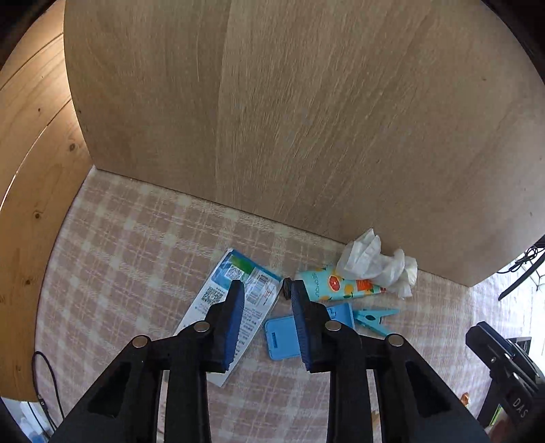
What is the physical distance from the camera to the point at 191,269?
0.194 m

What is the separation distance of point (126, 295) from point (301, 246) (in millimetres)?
192

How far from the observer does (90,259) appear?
0.180m

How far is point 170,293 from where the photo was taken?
18.1 cm

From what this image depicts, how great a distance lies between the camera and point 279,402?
0.153m

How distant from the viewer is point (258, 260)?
0.666 feet

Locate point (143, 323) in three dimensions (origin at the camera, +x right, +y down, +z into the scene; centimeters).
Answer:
(-12.5, 9.4, 16.7)

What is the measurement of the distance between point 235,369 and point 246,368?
0.010 m

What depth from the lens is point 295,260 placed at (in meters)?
0.206

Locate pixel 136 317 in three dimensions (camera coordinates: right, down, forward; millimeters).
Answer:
(-134, 88, 167)

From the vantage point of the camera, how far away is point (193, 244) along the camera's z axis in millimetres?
202

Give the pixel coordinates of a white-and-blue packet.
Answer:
(254, 308)

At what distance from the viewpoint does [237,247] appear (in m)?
0.206

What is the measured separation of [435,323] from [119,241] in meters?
0.399

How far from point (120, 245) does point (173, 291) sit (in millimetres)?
86
